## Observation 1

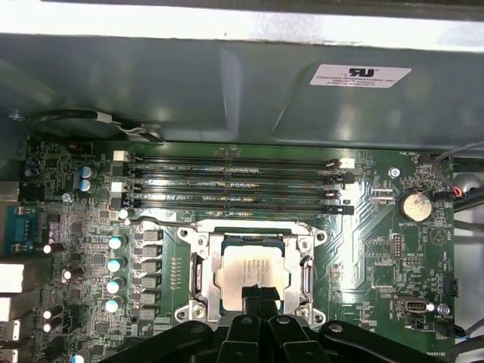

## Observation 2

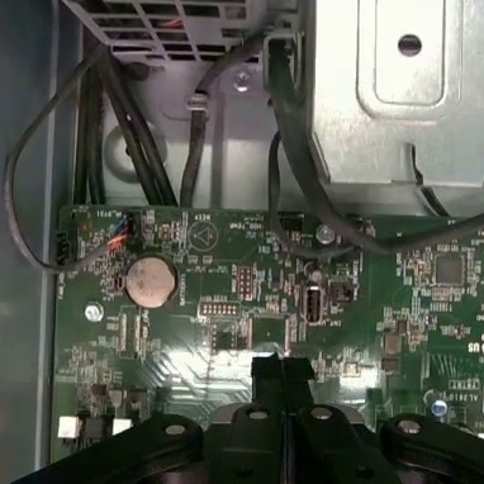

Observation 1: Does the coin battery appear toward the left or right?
right
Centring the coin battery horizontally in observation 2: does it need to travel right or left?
right
